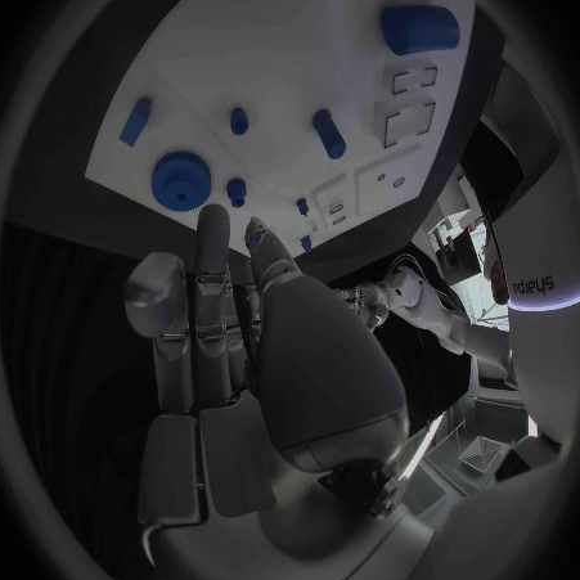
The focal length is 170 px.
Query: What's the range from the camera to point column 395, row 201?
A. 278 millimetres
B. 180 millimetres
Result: A. 278 millimetres
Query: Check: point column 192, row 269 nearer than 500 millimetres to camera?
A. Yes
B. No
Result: A. Yes
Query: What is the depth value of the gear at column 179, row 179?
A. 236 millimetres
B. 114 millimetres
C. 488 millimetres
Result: B. 114 millimetres
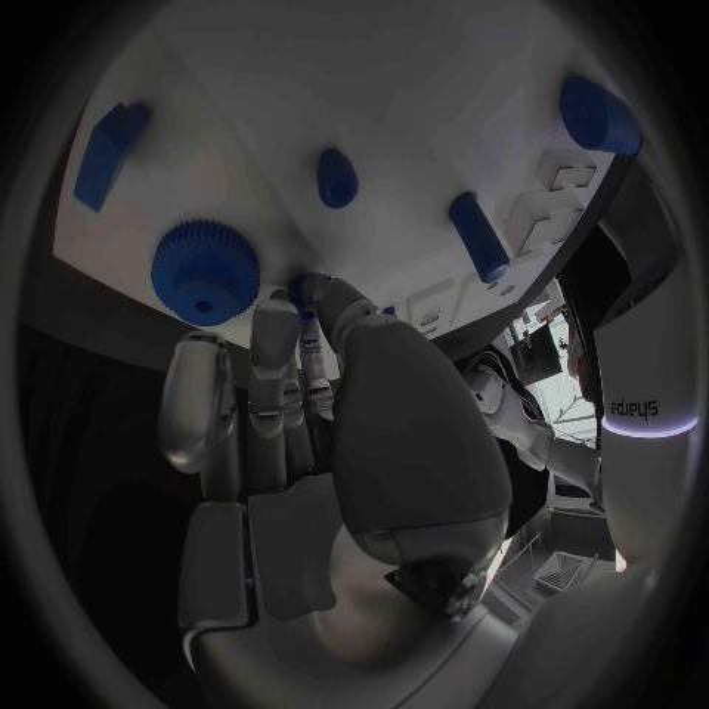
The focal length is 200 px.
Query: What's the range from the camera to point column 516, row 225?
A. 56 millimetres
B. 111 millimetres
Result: B. 111 millimetres
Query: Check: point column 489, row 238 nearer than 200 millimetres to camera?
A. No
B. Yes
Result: B. Yes
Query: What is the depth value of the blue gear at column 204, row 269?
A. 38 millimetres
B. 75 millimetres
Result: B. 75 millimetres
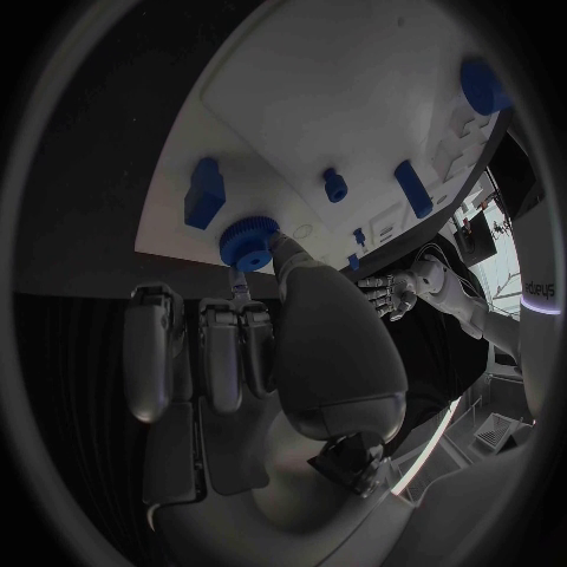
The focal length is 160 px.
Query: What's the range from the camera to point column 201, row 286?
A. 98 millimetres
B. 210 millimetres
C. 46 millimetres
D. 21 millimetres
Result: B. 210 millimetres
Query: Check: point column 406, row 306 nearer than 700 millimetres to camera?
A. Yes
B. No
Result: A. Yes
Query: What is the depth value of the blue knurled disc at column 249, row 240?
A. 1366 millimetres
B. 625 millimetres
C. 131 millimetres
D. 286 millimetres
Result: C. 131 millimetres
